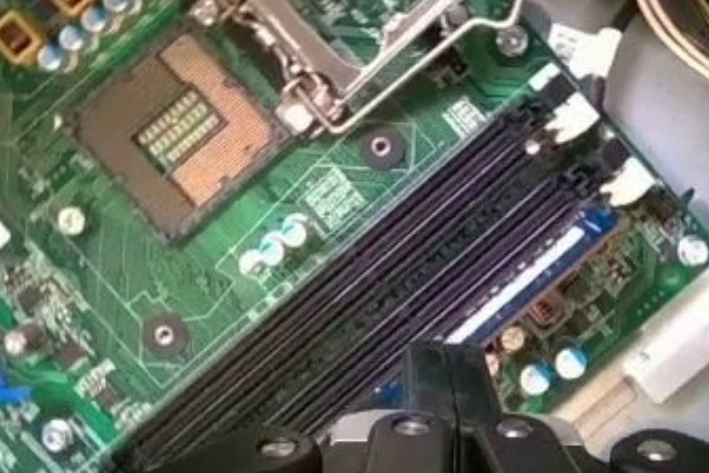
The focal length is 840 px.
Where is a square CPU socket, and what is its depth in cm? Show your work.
Pixel: (176, 127)
Endpoints: (124, 70), (231, 192)
Apparent size = sqrt((231 - 124)^2 + (192 - 70)^2) = 162 px
Actual size ≈ 4.2 cm
Distance from the camera = focal length * actual size / apparent size = 840 * 4.2 / 162 = 21.8 cm
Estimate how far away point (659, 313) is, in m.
0.229
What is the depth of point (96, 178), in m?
0.217
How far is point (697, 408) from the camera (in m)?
0.235
